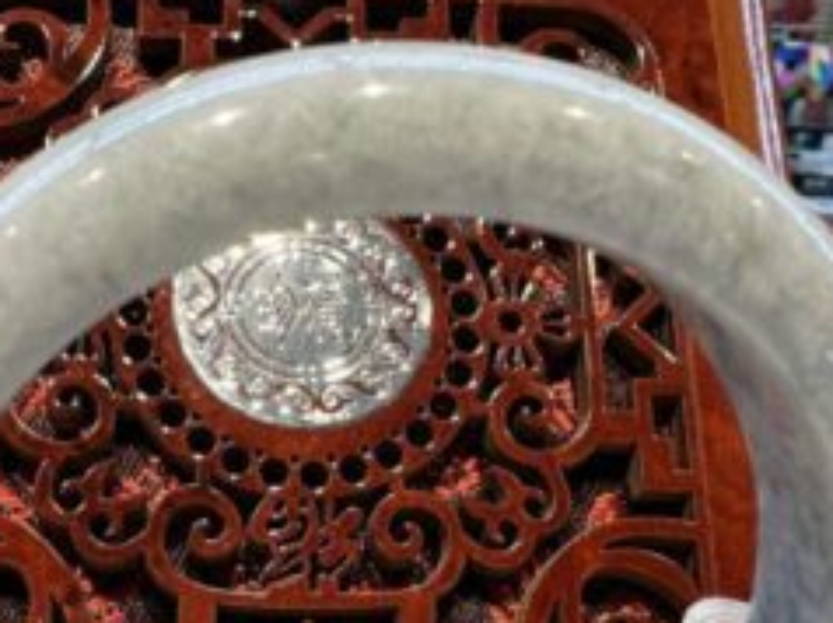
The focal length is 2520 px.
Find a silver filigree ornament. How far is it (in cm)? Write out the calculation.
Position in the image: (306, 323)
Edges: (180, 334), (432, 309)
Span in the image = √((432 − 180)² + (334 − 309)²) = 253 px
True span ≈ 2.3 cm
Distance from the camera = focal length × true span / span in the image = 2520 × 2.3 / 253 = 22.9 cm
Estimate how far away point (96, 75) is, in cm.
22.7
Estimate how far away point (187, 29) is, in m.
0.23
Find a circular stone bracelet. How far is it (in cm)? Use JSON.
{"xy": [337, 173], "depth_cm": 15.4}
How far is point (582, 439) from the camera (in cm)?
22.6
